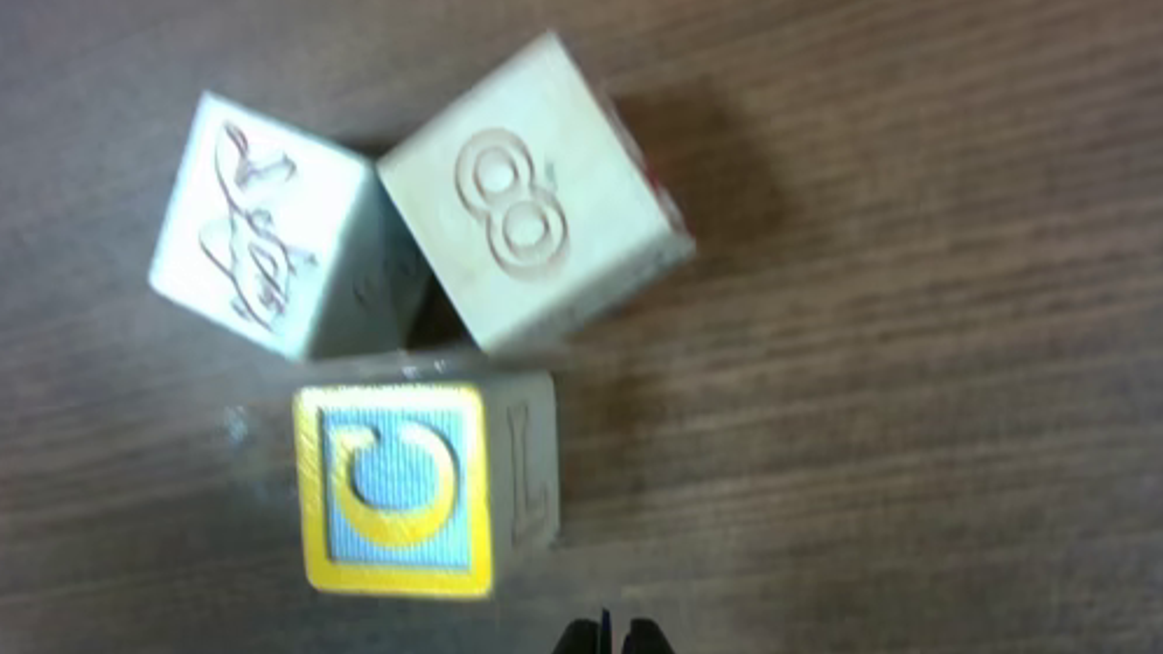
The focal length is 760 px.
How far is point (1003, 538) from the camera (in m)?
0.114
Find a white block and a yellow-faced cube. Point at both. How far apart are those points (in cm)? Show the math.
White block: pixel (545, 225), depth ~ 9.6 cm
Yellow-faced cube: pixel (426, 456), depth ~ 10.3 cm
Offset in the image plane ~ 3.4 cm
Depth offset = 10.3 - 9.6 = 0.7 cm
Straight-line distance = sqrt(offset in the image plane**2 + depth offset**2) = sqrt(3.4**2 + 0.7**2) = 3.5 cm
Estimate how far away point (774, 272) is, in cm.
11.9
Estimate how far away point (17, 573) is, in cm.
16.2
